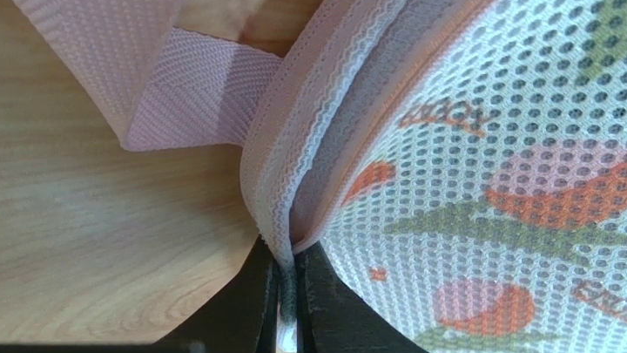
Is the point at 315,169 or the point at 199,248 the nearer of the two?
the point at 315,169

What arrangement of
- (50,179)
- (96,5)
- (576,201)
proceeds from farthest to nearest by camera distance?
(576,201) → (50,179) → (96,5)

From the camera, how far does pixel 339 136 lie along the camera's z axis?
110mm

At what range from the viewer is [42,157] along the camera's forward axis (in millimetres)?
94

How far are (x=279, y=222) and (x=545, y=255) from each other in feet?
0.245

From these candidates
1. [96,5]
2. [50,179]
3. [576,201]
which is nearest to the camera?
[96,5]

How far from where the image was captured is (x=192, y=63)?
9.5 cm

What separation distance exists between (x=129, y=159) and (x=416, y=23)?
58 mm

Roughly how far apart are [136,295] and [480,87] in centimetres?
9.7

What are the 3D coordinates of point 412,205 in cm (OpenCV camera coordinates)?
(2.3, 0.7, 13.7)

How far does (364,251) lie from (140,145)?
6.6 centimetres

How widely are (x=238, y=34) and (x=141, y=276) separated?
71mm

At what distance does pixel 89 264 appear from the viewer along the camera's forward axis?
12.3 cm

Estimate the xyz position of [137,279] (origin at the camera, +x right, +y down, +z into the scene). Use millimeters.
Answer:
(-44, 25, 138)

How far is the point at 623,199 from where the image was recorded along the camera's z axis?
0.448ft

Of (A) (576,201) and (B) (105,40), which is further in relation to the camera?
(A) (576,201)

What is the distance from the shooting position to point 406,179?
131 millimetres

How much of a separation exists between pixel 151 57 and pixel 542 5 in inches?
2.79

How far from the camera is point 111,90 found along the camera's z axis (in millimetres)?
90

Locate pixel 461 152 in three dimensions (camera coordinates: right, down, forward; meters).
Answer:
(0.033, -0.005, 0.128)

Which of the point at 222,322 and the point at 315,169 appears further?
the point at 315,169

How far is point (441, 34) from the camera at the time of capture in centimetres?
9.8

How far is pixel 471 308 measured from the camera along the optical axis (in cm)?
16.1
